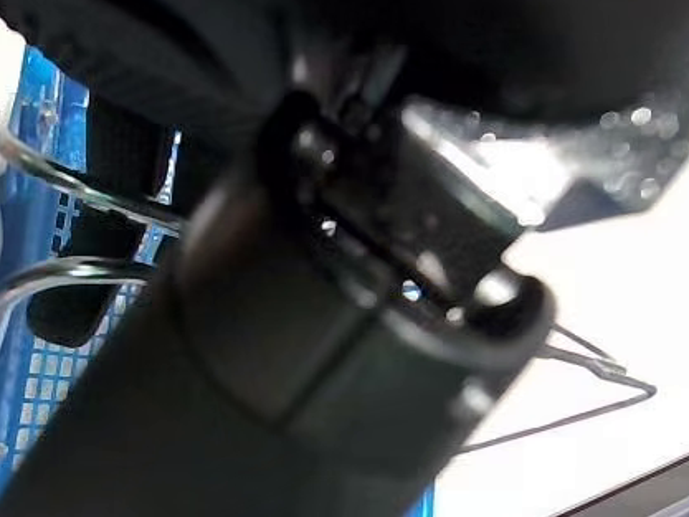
Prompt: Give me the range from the camera to the spot at column 2, row 47. Answer in a sentence.
Response: Relative to the camera, the spot at column 2, row 47 sits at a depth of 0.473 m.

Prompt: Give me the range from the camera to the spot at column 623, row 430. Answer in a sentence.
Response: Relative to the camera, the spot at column 623, row 430 sits at a depth of 0.819 m.

Prompt: Give me the range from the camera to the spot at column 683, row 202. Answer in a sentence.
Response: Relative to the camera, the spot at column 683, row 202 sits at a depth of 0.836 m.

Prompt: Give me the range from the camera to the spot at column 503, row 423. Answer in a sentence.
Response: Relative to the camera, the spot at column 503, row 423 sits at a depth of 0.714 m.

Prompt: Give me the range from the camera to the spot at column 562, row 455. Answer in a sentence.
Response: Relative to the camera, the spot at column 562, row 455 sits at a depth of 0.767 m.

